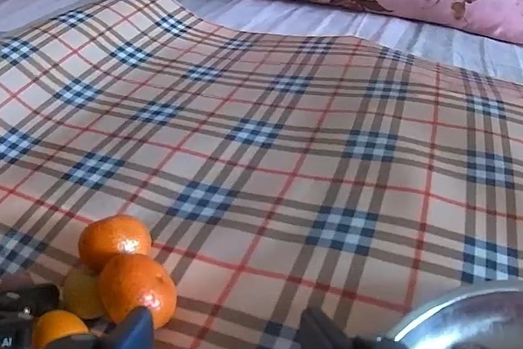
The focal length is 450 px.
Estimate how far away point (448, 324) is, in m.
0.201
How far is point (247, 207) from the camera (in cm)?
31.4
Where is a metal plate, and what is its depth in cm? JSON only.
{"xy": [511, 317], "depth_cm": 20.2}
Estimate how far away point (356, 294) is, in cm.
24.5
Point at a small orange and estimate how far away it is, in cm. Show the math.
Location: (133, 279)
Edges: (98, 284), (177, 295)
Apparent size = √((177 − 98)² + (295 − 284)²) = 80 px
True size ≈ 4.3 cm
Distance = focal length × true size / apparent size = 450 × 4.3 / 80 = 24.2 cm
